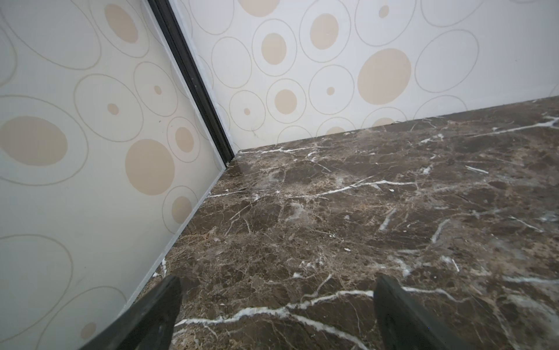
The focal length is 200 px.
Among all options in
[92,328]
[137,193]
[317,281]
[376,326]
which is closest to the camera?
[376,326]

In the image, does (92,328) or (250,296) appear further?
(92,328)

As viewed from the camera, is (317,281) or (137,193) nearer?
(317,281)

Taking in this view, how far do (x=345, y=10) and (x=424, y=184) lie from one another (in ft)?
1.112

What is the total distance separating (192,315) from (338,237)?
7.92 inches

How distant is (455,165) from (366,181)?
12.9 centimetres

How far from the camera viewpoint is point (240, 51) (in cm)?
46.2

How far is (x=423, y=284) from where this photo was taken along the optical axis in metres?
0.192

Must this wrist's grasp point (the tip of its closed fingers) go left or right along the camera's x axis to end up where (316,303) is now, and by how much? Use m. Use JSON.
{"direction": "right", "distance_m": 0.041}

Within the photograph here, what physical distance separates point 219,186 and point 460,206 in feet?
1.365

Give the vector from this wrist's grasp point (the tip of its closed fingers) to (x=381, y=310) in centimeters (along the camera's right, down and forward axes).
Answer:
(4.8, 0.8, -0.5)

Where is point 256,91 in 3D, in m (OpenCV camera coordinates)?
(-0.052, -0.198, 0.506)

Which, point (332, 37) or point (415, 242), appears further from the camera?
point (332, 37)

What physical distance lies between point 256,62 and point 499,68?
19.38 inches

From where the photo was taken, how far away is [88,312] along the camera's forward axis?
279mm

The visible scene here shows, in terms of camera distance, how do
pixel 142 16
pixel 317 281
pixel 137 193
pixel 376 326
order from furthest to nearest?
pixel 142 16 → pixel 137 193 → pixel 317 281 → pixel 376 326

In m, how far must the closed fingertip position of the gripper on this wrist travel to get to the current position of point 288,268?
0.164

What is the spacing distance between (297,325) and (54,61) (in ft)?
1.447

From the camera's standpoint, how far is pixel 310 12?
39.7cm

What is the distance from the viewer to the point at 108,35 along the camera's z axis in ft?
1.112

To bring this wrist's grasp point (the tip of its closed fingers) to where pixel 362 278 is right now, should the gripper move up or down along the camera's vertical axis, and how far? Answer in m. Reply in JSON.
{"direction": "down", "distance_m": 0.055}

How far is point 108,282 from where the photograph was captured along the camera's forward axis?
30.6 centimetres

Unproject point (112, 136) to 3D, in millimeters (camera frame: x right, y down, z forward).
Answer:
(-279, -58, 331)

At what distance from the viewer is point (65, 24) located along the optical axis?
11.22 inches

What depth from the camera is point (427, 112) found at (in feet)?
1.452

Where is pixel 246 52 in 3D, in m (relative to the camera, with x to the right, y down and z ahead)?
(-0.073, -0.266, 0.461)

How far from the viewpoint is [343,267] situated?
0.228 metres
